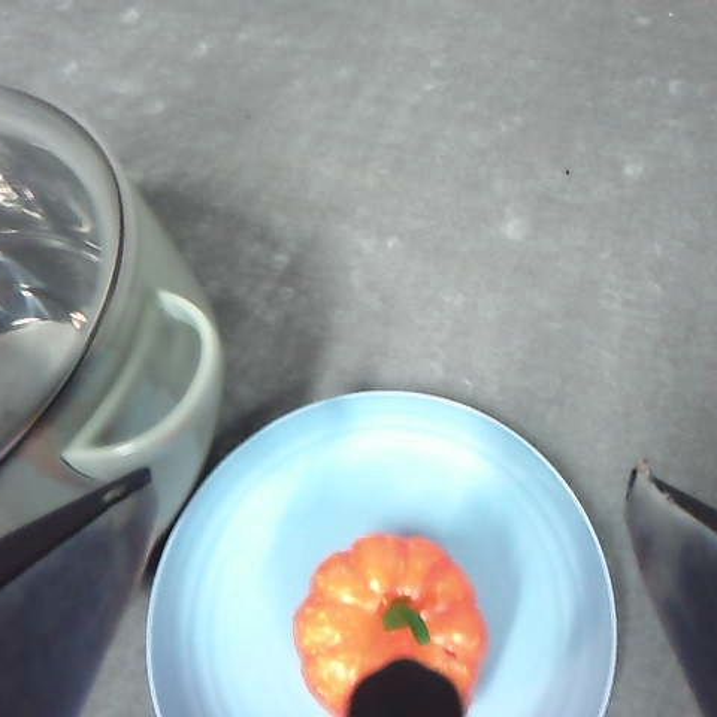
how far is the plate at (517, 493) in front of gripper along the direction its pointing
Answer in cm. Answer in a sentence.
The plate at (517, 493) lies ahead of the gripper tips, along the gripper axis, by 16.8 cm.
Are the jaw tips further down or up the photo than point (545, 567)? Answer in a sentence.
In the photo, the jaw tips appear further up.
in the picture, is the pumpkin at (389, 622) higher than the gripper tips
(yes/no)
No.
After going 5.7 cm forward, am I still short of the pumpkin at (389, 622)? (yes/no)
Yes.
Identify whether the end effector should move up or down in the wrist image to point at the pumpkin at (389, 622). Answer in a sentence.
Seen from the hand camera, aiming at the pumpkin at (389, 622) calls for a shift down.
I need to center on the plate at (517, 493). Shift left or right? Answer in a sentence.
In this image, the plate at (517, 493) sits on the gripper's right.
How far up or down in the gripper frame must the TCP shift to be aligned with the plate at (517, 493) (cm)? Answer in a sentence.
In the wrist view, the vertical jog that puts the tool tip in line with the plate at (517, 493) is 10.9 cm down.
